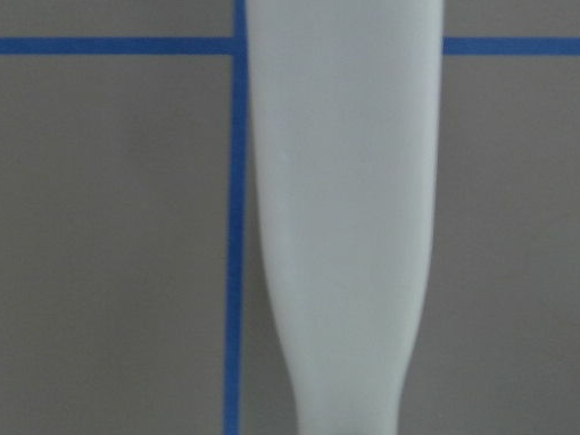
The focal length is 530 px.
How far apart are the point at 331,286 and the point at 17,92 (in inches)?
9.39

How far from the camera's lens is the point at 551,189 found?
0.990ft

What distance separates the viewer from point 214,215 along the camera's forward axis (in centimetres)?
31.3

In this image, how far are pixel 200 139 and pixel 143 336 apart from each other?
0.411ft

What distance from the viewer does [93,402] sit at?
32.5cm

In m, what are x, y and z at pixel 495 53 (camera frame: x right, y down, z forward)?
(0.115, -0.092, 0.297)

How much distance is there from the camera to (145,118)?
1.018 feet

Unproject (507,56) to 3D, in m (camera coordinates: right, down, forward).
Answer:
(0.122, -0.091, 0.297)

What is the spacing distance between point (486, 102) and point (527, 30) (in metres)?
0.04

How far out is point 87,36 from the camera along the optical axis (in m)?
0.31

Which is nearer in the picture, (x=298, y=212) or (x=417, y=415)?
(x=298, y=212)

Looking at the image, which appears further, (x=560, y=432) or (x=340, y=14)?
(x=560, y=432)

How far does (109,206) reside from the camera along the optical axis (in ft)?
1.03

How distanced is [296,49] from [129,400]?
244 mm

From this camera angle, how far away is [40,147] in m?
0.32

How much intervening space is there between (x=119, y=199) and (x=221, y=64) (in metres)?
0.10

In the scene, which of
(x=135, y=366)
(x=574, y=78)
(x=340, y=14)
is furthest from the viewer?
(x=135, y=366)

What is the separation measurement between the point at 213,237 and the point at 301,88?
0.15 metres

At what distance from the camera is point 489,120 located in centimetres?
30.0

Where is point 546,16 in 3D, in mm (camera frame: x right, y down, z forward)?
(142, -112, 293)

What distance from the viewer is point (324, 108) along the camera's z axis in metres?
0.18

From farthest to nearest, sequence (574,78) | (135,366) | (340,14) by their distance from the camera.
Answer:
(135,366), (574,78), (340,14)
